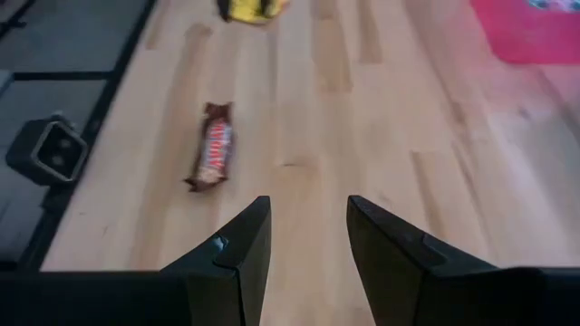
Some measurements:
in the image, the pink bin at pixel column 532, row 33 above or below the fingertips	above
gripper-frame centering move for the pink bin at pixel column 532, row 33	24.4 centimeters right / 7.4 centimeters up
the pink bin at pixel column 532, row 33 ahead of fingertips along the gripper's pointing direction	24.0 centimeters
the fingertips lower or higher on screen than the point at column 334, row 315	higher
